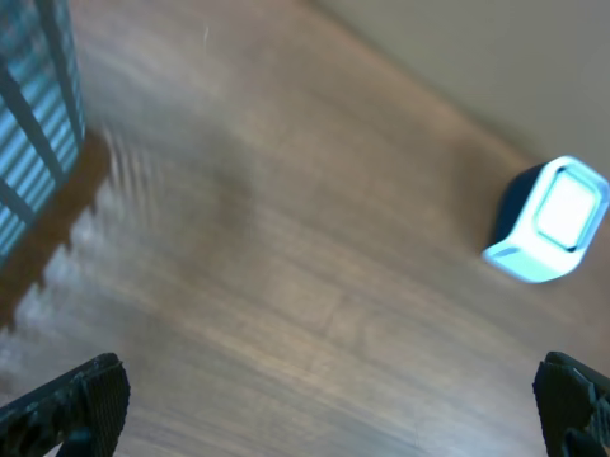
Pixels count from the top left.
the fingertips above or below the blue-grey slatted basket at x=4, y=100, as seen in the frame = below
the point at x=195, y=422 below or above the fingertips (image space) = below
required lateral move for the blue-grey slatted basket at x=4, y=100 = left
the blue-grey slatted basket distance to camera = 0.197 metres
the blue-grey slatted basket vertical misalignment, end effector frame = up by 0.041 metres
